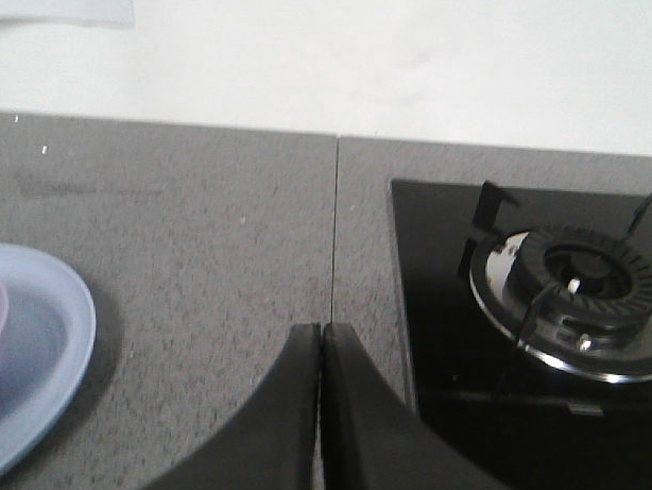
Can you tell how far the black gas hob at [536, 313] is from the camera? 14.9 inches
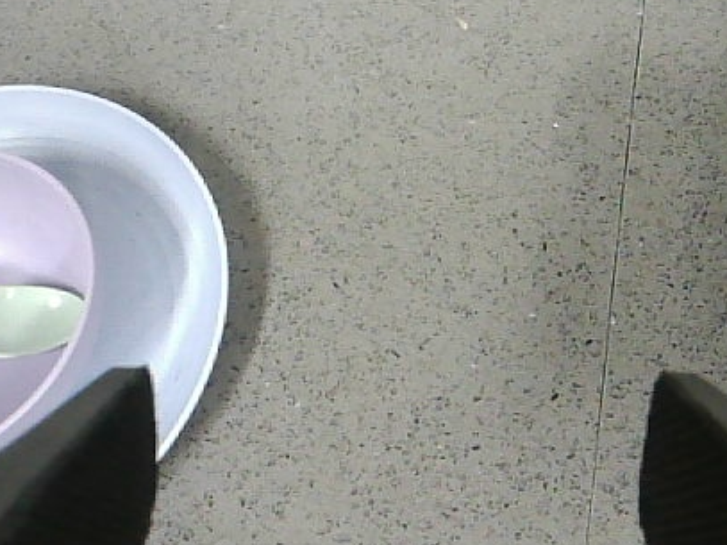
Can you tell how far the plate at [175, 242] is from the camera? 15.9 inches
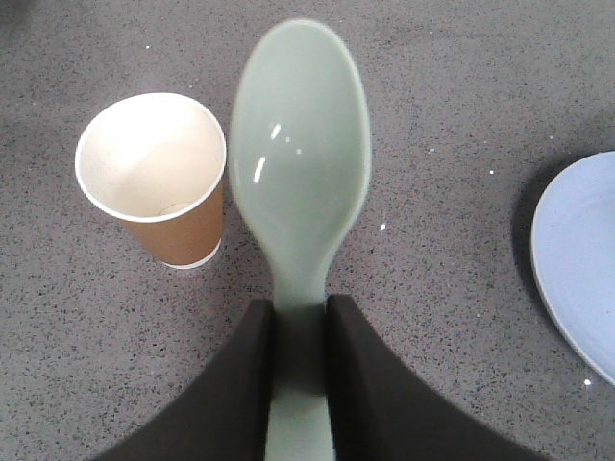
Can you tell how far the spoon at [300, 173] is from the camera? 5.6 inches
